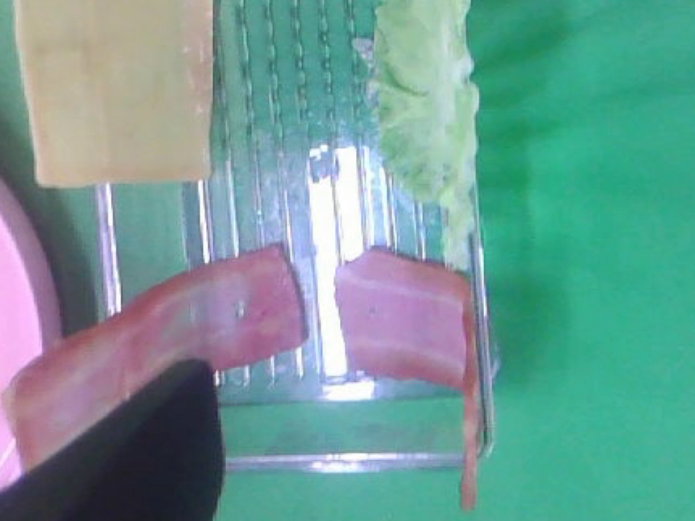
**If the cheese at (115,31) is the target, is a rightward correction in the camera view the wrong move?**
yes

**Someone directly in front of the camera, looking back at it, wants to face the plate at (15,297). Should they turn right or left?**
right

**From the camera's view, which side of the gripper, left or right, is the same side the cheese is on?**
left

